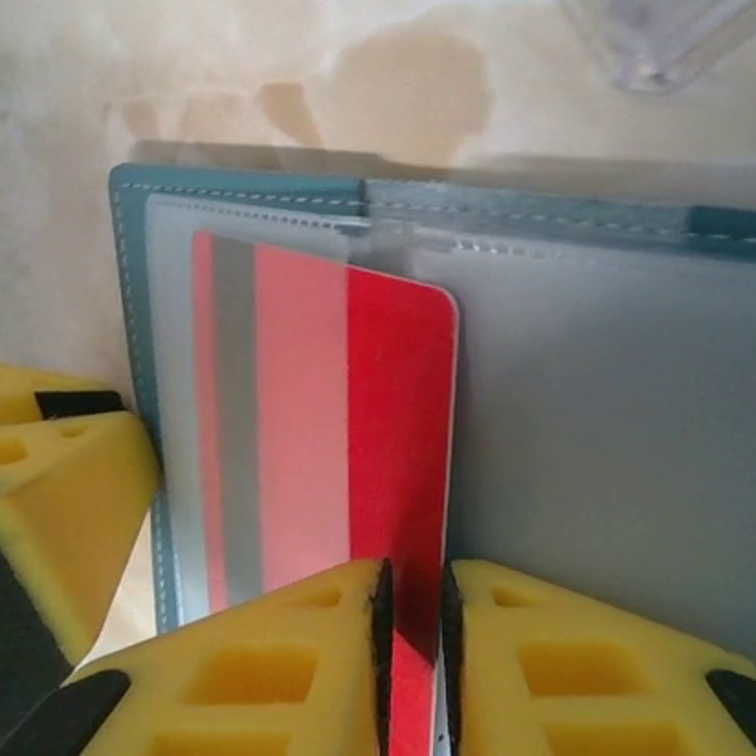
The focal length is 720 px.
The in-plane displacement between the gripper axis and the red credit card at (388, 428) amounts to 4 millimeters to the left and 17 millimeters up.
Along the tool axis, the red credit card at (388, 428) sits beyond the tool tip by 13 millimeters.
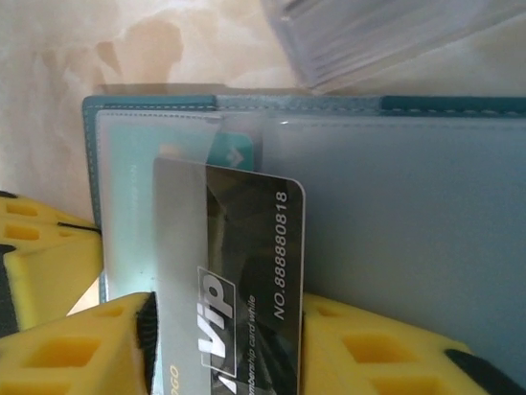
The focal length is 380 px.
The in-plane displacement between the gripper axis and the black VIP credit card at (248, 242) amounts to 6 millimeters to the right and 20 millimeters up.
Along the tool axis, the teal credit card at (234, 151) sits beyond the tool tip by 20 millimeters.
